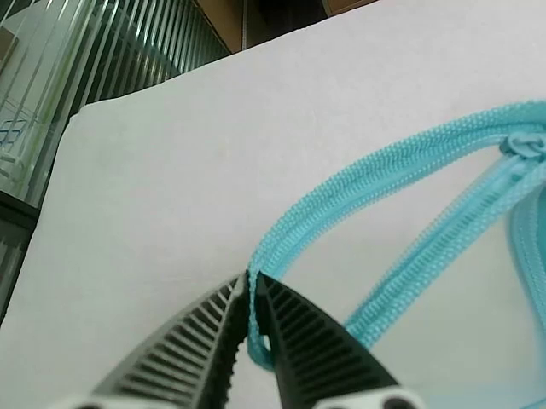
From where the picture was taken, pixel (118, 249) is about 14.1 inches away.
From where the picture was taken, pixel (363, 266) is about 10.6 inches away.
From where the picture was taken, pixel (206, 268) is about 12.5 inches away.
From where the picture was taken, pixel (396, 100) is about 11.9 inches away.
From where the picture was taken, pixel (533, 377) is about 8.6 inches away.
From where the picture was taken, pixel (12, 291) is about 16.3 inches away.
